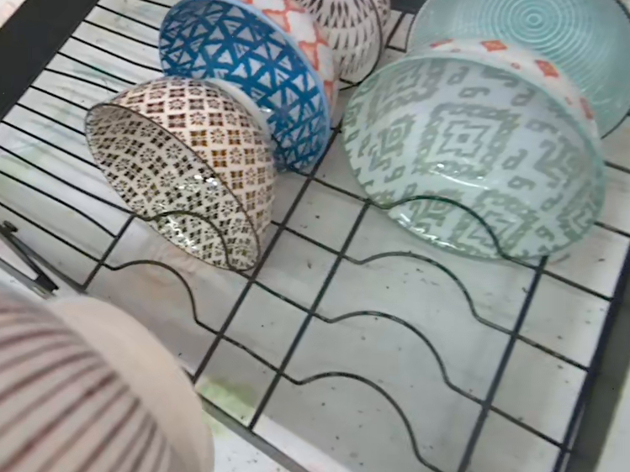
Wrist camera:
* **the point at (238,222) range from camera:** 0.31 m
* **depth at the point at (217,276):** 0.34 m
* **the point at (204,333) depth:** 0.33 m
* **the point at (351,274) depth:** 0.33 m
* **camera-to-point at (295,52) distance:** 0.29 m
